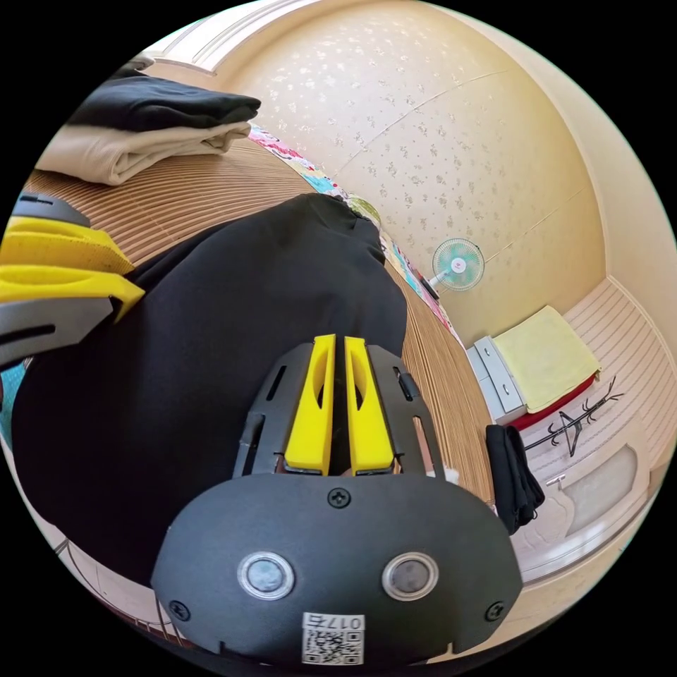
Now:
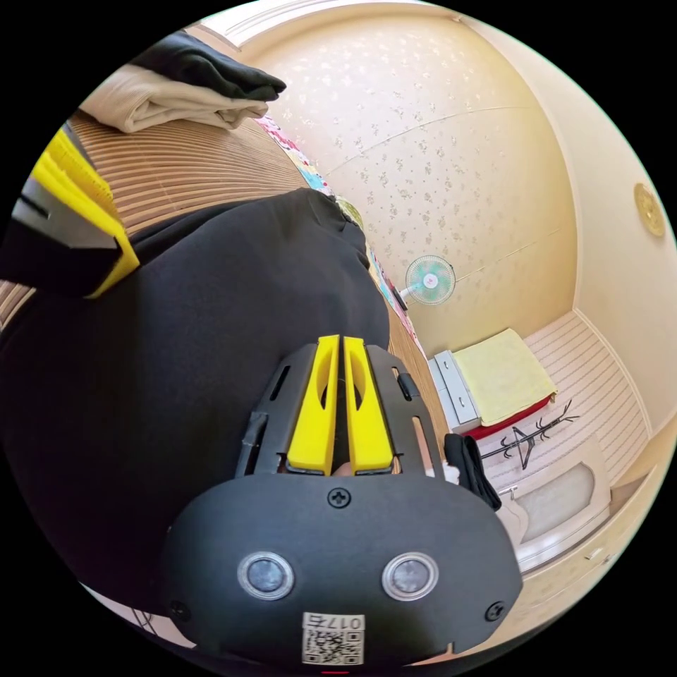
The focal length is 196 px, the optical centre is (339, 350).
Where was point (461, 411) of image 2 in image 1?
[506, 399]
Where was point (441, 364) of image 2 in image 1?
[482, 351]
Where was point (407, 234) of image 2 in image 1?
[427, 221]
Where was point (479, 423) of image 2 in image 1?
[525, 410]
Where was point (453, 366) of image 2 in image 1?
[495, 352]
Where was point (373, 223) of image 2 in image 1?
[390, 215]
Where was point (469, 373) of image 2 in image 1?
[511, 358]
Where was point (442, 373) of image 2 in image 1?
[483, 361]
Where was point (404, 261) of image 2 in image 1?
[429, 248]
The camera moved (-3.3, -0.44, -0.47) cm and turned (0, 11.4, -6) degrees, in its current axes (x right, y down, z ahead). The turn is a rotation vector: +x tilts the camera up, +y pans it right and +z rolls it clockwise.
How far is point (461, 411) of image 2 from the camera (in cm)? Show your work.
In image 1: (506, 399)
Lens distortion: too large to triangulate
Depth by eye ≈ 221.7 cm
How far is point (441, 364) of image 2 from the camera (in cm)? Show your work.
In image 1: (482, 351)
Lens distortion: too large to triangulate
Depth by eye ≈ 292.5 cm
